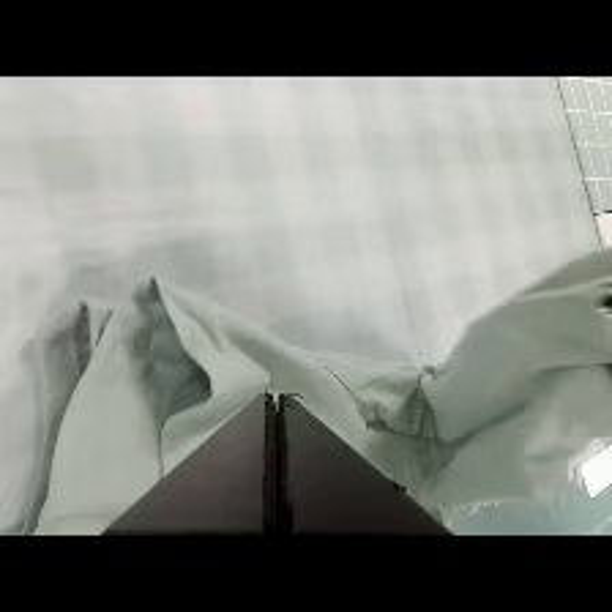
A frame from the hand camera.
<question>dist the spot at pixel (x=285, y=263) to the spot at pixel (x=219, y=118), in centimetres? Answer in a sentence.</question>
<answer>Between the spot at pixel (x=285, y=263) and the spot at pixel (x=219, y=118), the distance is 12.2 centimetres.</answer>
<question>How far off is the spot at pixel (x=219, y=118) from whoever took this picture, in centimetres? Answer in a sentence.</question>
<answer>The distance between the lens and the spot at pixel (x=219, y=118) is 50.4 centimetres.</answer>
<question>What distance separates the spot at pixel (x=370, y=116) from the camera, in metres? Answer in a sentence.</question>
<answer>The spot at pixel (x=370, y=116) sits 0.610 metres from the camera.</answer>
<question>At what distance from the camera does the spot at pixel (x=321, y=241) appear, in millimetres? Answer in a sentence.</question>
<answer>From where the picture was taken, the spot at pixel (x=321, y=241) is about 546 millimetres away.</answer>
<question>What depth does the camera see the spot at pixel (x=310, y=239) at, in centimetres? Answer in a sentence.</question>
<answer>From the lens, the spot at pixel (x=310, y=239) is about 54.0 centimetres away.</answer>
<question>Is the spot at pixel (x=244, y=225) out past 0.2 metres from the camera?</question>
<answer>yes</answer>
